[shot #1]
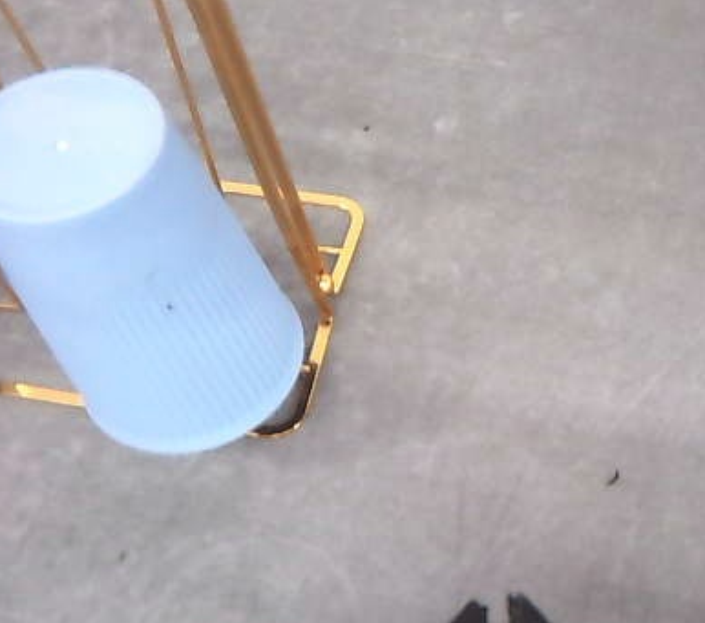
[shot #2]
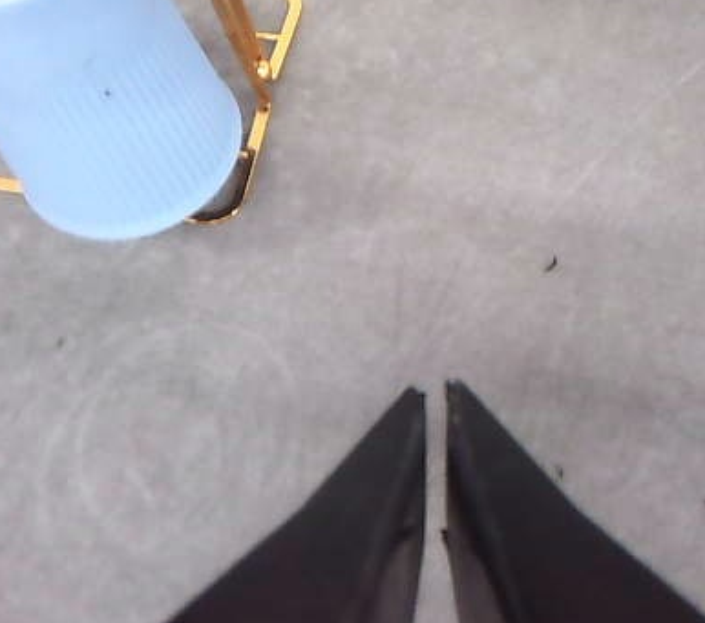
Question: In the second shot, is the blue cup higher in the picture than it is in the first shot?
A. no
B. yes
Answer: B

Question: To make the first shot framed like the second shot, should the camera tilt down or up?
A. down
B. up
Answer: A

